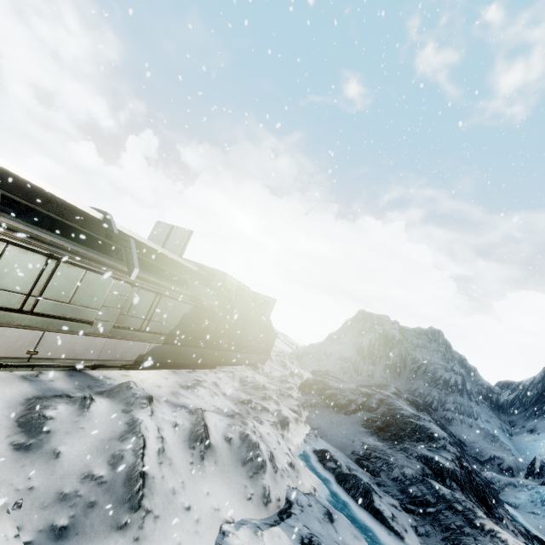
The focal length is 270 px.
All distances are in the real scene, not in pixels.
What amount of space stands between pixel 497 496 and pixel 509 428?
19.1 m

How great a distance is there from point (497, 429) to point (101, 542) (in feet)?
122

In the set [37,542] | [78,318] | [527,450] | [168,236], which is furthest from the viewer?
[527,450]

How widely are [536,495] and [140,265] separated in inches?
1041

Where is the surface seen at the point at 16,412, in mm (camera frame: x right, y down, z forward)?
(-5080, 2781, 5410)

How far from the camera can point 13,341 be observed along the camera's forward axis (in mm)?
6336

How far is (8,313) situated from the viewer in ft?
20.1

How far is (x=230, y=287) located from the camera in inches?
682

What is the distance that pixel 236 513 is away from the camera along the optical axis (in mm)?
6066

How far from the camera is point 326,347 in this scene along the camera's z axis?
3819cm

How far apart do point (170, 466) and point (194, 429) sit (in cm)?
125

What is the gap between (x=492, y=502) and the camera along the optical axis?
37.1ft

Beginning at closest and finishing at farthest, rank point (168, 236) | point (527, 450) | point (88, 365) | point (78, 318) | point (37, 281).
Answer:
point (37, 281)
point (78, 318)
point (88, 365)
point (168, 236)
point (527, 450)

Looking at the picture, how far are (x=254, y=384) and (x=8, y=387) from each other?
1015 cm

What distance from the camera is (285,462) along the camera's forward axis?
8688 millimetres

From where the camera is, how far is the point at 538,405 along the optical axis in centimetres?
3134

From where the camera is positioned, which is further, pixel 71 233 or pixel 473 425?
pixel 473 425

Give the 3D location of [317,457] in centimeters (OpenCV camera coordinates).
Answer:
(183, 758, 1116)

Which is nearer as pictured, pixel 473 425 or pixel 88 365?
pixel 88 365

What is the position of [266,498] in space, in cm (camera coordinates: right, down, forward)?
(-14, 575, 693)

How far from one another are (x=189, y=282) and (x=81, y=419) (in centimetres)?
727

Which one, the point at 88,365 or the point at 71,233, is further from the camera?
the point at 71,233

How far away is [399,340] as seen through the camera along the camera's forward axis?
34281 mm
